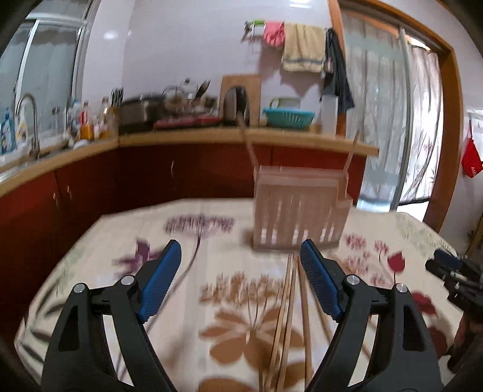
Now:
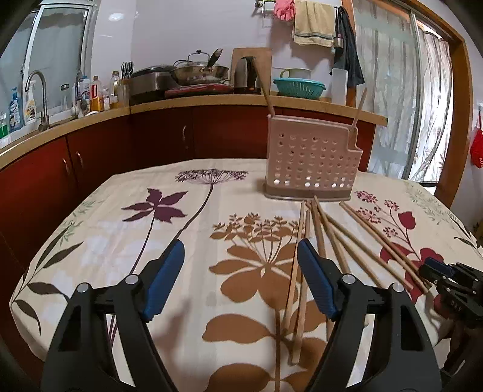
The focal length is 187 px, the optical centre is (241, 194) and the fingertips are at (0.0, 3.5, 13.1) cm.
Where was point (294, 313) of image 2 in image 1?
[275, 374]
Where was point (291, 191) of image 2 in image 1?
[277, 247]
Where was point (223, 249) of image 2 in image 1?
[211, 312]
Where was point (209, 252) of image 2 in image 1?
[198, 314]
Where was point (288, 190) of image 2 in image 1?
[275, 246]
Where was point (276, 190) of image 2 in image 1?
[263, 246]
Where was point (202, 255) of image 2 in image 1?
[192, 318]
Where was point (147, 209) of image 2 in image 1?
[136, 262]
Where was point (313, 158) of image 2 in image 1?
[300, 215]
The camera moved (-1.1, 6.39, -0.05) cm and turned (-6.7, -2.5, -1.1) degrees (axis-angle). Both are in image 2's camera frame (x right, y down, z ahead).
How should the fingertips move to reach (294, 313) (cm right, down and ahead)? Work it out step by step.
In image 1: (275, 374)
Lens distortion: too large to triangulate
Depth ≈ 15.1 cm
Right of the camera ≈ 5.2 cm
Down from the camera ≈ 11.6 cm
From the fingertips = (right, down, depth) − fingertips = (5.2, 11.6, 15.1) − (0.0, 3.5, 13.1) = (5.2, 8.1, 2.0) cm
Between the fingers? no
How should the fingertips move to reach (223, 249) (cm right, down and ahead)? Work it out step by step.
In image 1: (211, 312)
Lens distortion: too large to triangulate
Depth ≈ 23.1 cm
Right of the camera ≈ -2.3 cm
Down from the camera ≈ 7.0 cm
From the fingertips = (right, down, depth) − fingertips = (-2.3, 7.0, 23.1) − (0.0, 3.5, 13.1) = (-2.3, 3.5, 10.0) cm
Between the fingers? no
